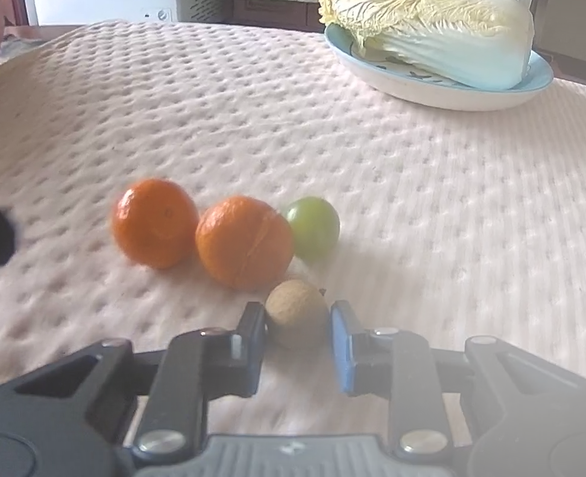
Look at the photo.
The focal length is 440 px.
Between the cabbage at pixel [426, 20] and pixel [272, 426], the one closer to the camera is pixel [272, 426].
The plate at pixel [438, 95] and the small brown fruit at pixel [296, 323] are 21.8 cm apart.
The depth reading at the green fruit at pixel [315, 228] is 19.0 cm.
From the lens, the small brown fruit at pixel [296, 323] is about 14.2 cm away.
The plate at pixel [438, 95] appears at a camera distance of 28.9 cm.
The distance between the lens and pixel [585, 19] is 150.7 cm.
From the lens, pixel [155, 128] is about 29.0 cm away.
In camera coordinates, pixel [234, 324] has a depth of 17.6 cm.
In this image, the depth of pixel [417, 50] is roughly 33.1 cm.
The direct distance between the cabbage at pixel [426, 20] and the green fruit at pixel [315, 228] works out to 22.7 cm.
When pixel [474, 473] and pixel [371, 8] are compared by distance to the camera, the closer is pixel [474, 473].
